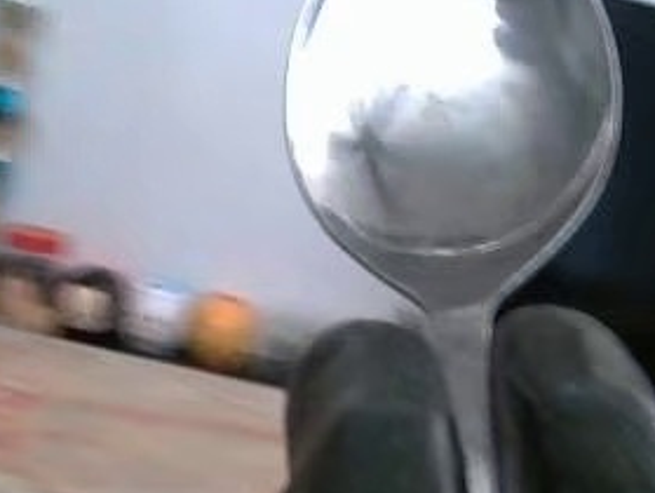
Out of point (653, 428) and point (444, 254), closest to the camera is point (653, 428).
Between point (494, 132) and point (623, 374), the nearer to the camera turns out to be point (623, 374).
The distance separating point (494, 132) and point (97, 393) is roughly 730 millimetres.
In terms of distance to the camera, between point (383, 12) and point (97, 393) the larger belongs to point (97, 393).
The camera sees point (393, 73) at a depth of 124 millimetres.
